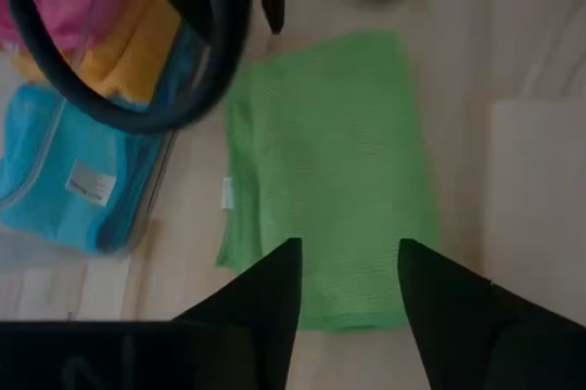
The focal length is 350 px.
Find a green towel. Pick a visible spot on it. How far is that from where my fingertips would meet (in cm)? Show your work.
Where the fingertips would meet: at (357, 259), depth ~ 11.0 cm
Green towel: at (333, 189), depth ~ 18.7 cm
Ahead = object depth - fingertip depth = 18.7 - 11.0 = 7.7 cm
Right of the fingertips ~ -0.5 cm
Down from the fingertips ~ -2.4 cm
Total distance = sqrt(ahead**2 + right**2 + down**2) = sqrt(7.7**2 + (-0.5)**2 + (-2.4)**2) = 8.1 cm
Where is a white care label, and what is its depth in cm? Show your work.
Position in the image: (91, 184)
Opposite edges: (70, 175), (111, 193)
Span in pixels = sqrt((111 - 70)**2 + (193 - 175)**2) = 45 px
Actual span ~ 2.9 cm
Depth = focal length * actual span / span in pixels = 350 * 2.9 / 45 = 22.6 cm
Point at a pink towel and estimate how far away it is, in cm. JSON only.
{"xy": [63, 20], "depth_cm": 19.0}
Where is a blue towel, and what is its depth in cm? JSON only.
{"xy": [77, 206], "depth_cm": 23.5}
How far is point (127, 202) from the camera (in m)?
0.249
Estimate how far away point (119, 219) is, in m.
0.247
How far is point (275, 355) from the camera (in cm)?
7.1
